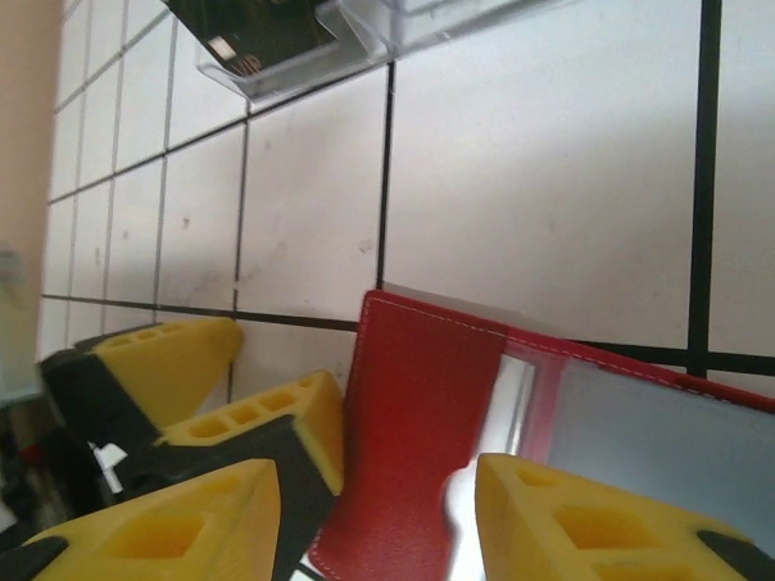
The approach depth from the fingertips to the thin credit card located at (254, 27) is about 16.3 cm.
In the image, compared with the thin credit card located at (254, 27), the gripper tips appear lower.
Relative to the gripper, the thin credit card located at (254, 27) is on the left.
